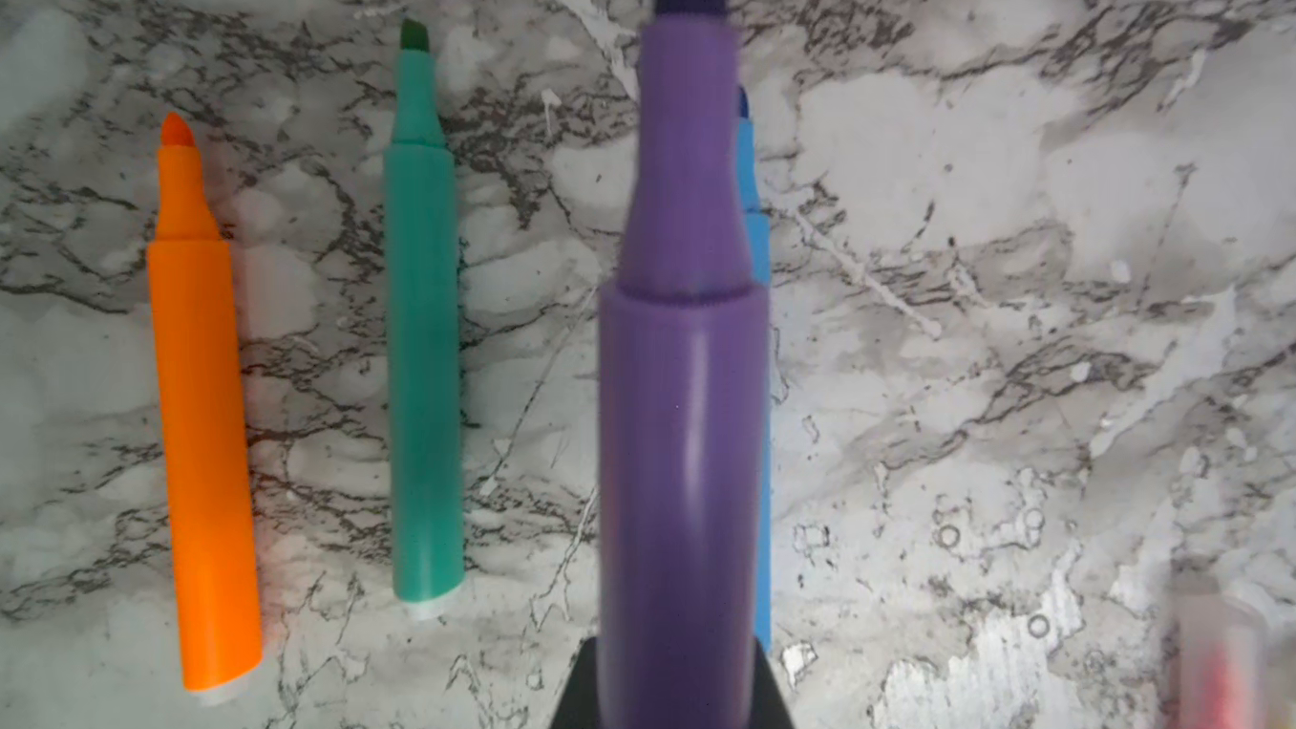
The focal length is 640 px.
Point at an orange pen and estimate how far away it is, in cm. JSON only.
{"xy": [190, 258], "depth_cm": 13.9}
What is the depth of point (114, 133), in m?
0.149
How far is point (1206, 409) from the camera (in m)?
0.151
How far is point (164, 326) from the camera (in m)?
0.138
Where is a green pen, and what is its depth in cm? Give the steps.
Pixel: (420, 166)
Endpoints: (387, 312), (458, 311)
Size in pixels = √((458 - 387)² + (312 - 311)²) = 71 px
Real size ≈ 1.5 cm
Distance = focal length · real size / size in pixels = 640 · 1.5 / 71 = 13.5 cm
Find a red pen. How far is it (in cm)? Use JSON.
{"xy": [1222, 629], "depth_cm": 14.6}
